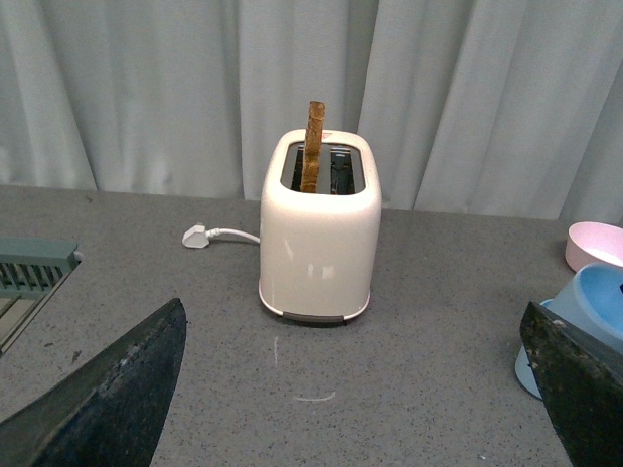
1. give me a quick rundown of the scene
A cream toaster with a brown slice sticking out of its slot stands on a dark grey speckled surface, with its cord and plug lying beside it. A grey-green rack is partly in view on the left, and a blue cup and a pink item are on the right. Pale grey curtains hang behind, and two dark gripper fingers show at the lower edges.
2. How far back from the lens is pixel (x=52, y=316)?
about 0.467 meters
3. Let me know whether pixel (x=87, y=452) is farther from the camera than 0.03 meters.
yes
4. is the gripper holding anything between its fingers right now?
no, nothing between them
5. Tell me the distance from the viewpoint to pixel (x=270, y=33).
about 0.579 meters
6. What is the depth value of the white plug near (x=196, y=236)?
about 0.590 meters
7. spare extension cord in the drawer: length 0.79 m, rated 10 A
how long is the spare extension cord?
0.79 m
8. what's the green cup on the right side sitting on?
The cup on the right is blue, not green, and it's on the dark grey speckled surface.
